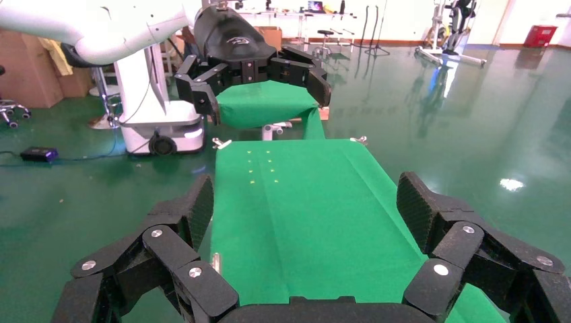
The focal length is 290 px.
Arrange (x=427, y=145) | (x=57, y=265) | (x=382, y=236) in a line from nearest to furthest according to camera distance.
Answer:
(x=382, y=236) → (x=57, y=265) → (x=427, y=145)

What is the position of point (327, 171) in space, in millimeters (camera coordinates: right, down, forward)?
(134, 24, 980)

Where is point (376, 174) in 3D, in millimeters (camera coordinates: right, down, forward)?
(291, 32, 966)

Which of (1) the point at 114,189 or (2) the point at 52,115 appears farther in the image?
(2) the point at 52,115

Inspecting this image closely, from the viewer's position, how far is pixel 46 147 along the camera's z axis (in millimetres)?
2084

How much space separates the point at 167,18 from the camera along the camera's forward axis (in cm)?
51.6

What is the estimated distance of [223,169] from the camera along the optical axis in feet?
3.250

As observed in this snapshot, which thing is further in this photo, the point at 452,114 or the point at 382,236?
the point at 452,114

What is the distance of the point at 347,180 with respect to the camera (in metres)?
0.938

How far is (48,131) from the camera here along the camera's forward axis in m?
2.276

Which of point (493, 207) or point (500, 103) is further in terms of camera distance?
point (500, 103)

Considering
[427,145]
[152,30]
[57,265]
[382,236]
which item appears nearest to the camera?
[152,30]

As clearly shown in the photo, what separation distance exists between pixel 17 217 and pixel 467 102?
3.727 m

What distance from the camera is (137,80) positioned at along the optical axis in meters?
1.830

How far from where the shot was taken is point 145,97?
1.898 meters

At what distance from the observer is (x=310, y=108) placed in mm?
1563

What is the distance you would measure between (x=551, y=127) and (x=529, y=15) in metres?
3.571

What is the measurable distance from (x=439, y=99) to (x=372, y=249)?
2910mm

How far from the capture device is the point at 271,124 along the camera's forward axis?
1.662 m

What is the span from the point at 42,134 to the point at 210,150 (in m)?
1.356

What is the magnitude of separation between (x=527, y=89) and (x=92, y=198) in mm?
4410

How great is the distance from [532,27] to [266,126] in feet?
19.137

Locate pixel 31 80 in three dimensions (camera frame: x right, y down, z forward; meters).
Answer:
(-2.169, -0.716, 2.463)
